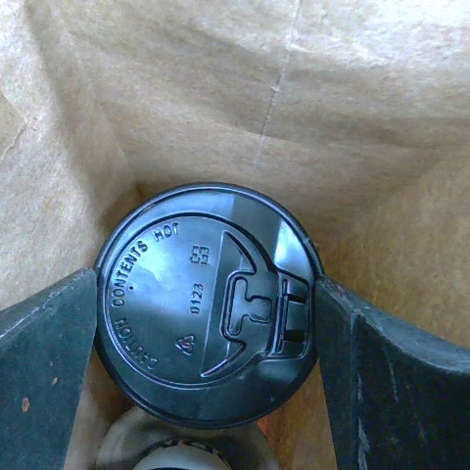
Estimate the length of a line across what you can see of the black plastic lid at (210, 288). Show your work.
Physical size ≈ 8.3 cm
Opposite edges: (210, 184), (210, 427)
Size in the image = 427 − 184 = 243 px
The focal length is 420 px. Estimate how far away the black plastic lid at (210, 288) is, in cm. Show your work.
Distance from the camera = focal length × physical size ÷ size in the image = 420 × 8.3 ÷ 243 = 14.3 cm
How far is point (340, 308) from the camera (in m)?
0.110
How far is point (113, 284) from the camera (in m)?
0.146
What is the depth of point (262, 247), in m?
0.148
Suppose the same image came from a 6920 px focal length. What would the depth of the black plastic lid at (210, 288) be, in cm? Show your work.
Distance from the camera = focal length × physical size ÷ size in the image = 6920 × 8.3 ÷ 243 = 236.4 cm
